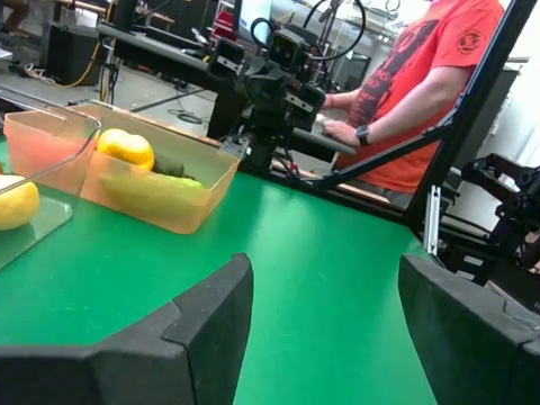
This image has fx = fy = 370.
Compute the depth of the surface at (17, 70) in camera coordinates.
392.4 centimetres.
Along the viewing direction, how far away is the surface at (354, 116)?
117.2 centimetres.
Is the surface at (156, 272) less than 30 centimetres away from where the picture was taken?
No.
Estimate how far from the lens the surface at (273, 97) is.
54.6 centimetres.
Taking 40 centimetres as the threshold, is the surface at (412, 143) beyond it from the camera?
Yes.
